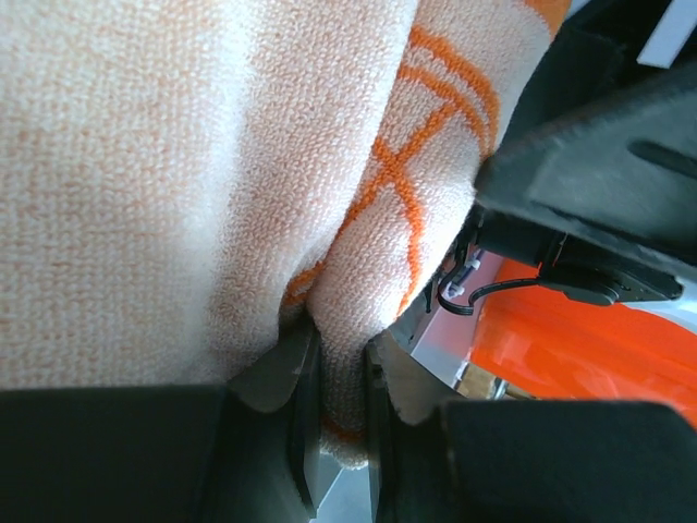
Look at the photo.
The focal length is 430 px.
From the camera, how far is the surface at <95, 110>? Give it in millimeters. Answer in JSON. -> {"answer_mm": 64}
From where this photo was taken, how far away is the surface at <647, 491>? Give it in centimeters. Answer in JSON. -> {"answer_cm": 3.0}
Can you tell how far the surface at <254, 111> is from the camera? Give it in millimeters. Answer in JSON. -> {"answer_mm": 90}
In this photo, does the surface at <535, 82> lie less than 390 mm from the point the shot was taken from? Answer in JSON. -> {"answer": true}
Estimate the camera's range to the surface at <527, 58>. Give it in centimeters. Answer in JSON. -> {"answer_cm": 11.6}
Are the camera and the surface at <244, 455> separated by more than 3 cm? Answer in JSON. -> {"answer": true}
